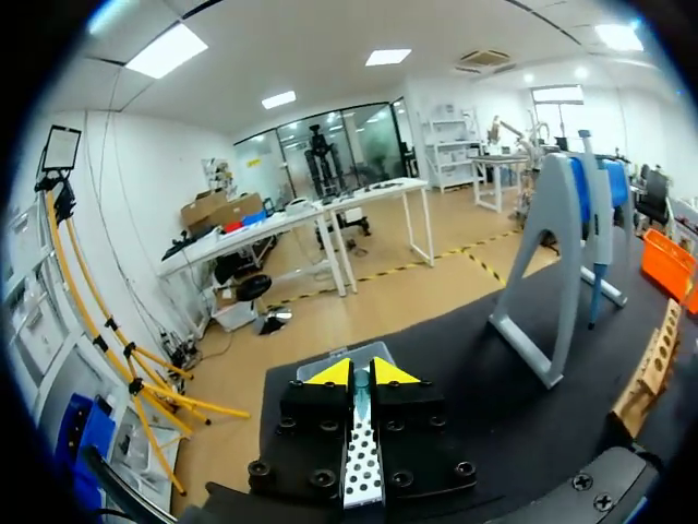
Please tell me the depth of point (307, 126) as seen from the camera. 458 cm
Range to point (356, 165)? 526 cm
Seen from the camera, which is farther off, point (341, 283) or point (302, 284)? Point (302, 284)
